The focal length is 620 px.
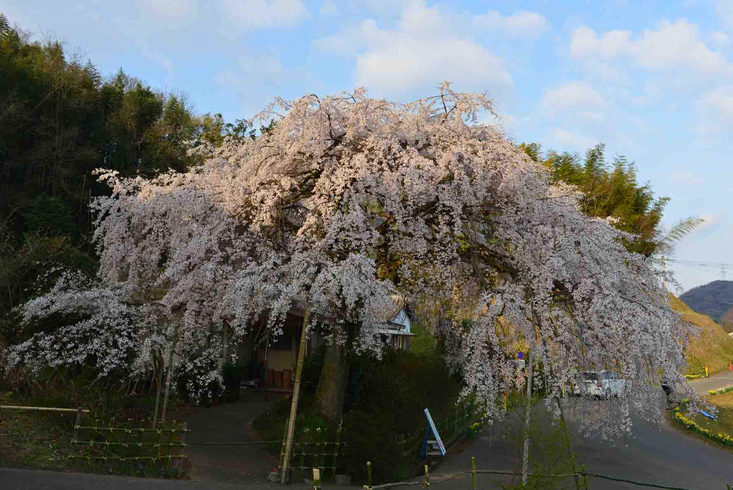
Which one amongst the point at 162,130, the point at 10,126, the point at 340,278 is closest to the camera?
the point at 340,278

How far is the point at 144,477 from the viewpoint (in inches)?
370

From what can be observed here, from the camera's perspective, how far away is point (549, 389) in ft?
40.0

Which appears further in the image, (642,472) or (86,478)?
(642,472)

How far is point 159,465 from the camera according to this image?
9.91m

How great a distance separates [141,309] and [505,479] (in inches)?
325

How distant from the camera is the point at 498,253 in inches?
530

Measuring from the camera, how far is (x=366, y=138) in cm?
1295

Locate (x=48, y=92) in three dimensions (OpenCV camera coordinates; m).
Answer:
(-12.82, -6.13, 24.88)

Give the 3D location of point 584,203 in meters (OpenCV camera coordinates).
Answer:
(7.32, -1.40, 20.73)

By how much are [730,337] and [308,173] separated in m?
58.5

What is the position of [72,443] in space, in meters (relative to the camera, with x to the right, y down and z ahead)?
(-4.38, 2.95, 9.20)

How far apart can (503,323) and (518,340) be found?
50 centimetres

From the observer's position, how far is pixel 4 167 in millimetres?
23594

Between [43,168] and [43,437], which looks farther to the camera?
[43,168]

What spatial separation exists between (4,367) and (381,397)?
790 cm

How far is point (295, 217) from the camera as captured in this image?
1451 cm

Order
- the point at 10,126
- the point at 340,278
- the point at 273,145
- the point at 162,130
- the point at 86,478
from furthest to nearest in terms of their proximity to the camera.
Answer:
the point at 162,130, the point at 10,126, the point at 273,145, the point at 340,278, the point at 86,478

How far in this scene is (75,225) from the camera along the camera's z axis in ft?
73.8

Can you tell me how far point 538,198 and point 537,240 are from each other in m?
1.14

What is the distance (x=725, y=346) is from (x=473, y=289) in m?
47.2

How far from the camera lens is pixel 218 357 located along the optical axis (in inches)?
512
